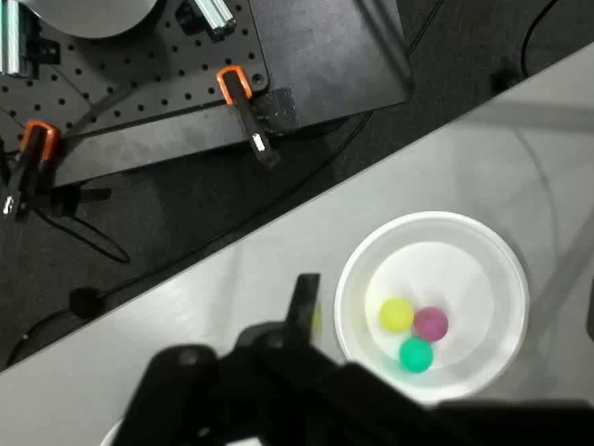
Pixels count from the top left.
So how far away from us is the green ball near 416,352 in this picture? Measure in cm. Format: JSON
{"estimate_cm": 55.6}
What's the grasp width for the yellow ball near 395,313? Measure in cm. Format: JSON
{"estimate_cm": 3.9}
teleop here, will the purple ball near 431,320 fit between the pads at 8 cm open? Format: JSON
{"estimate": true}
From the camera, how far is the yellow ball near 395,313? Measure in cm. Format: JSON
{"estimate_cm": 55.3}
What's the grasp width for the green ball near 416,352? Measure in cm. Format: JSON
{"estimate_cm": 3.7}
